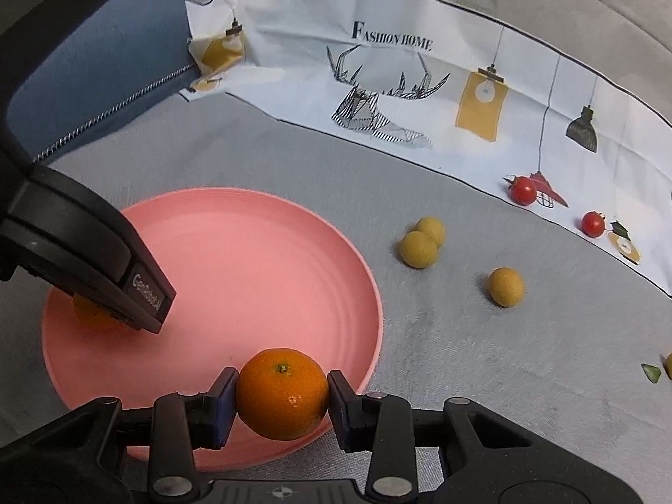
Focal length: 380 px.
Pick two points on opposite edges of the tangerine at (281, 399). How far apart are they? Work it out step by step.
True size ≈ 3.3 cm
Opposite edges: (281, 348), (281, 440)
Size in pixels = 440 - 348 = 92 px
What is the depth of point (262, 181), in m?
0.33
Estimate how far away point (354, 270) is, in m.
0.23
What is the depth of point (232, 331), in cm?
21.7
